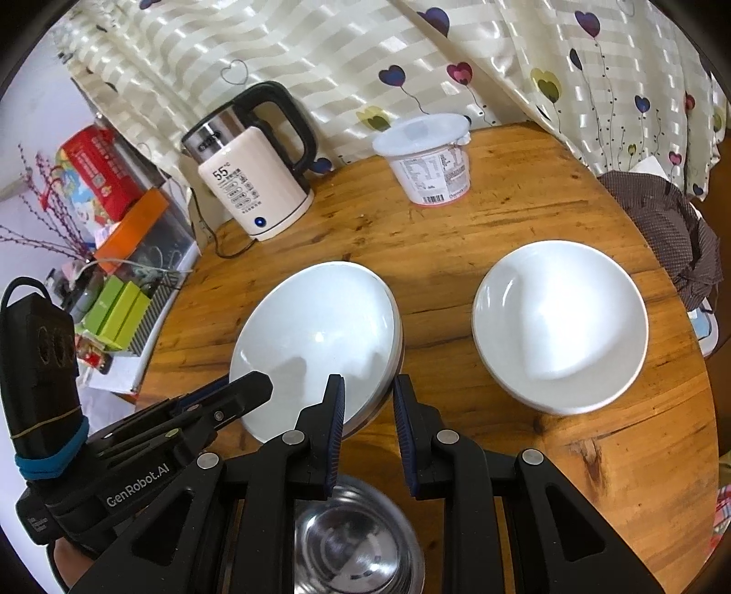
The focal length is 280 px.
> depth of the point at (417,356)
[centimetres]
22.1 centimetres
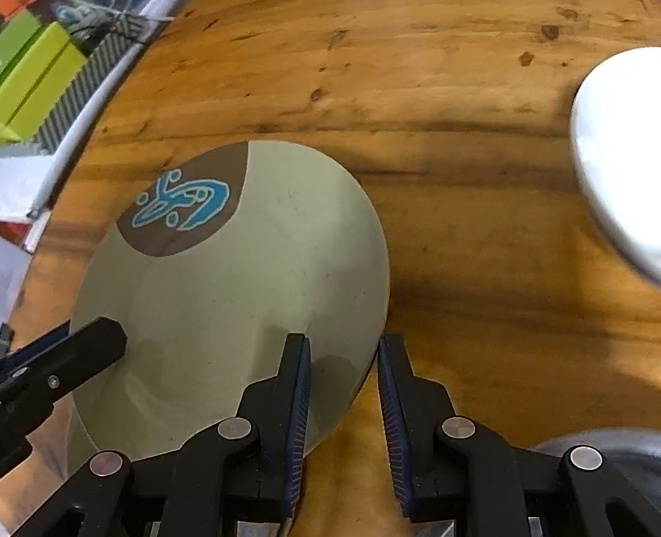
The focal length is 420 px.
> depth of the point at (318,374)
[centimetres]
13.1 centimetres
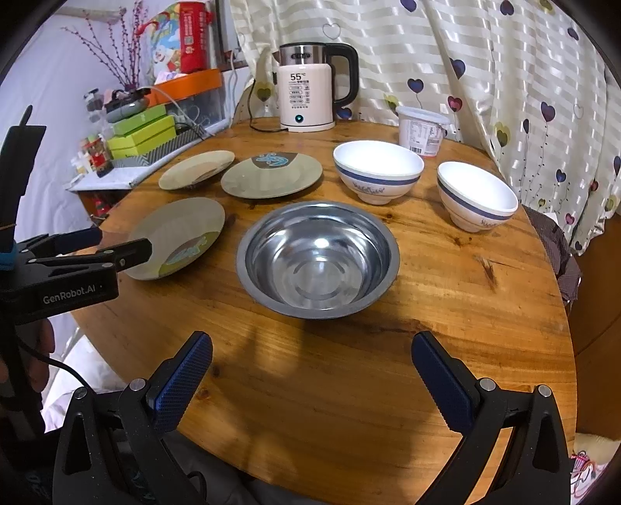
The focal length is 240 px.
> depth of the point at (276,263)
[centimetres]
21.3 centimetres
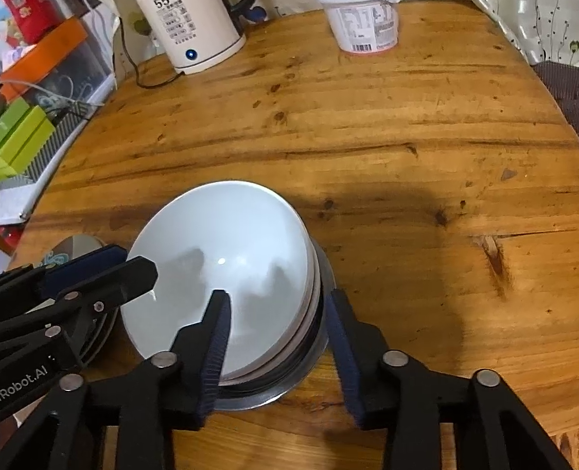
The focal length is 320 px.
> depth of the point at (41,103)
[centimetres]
52.9 centimetres
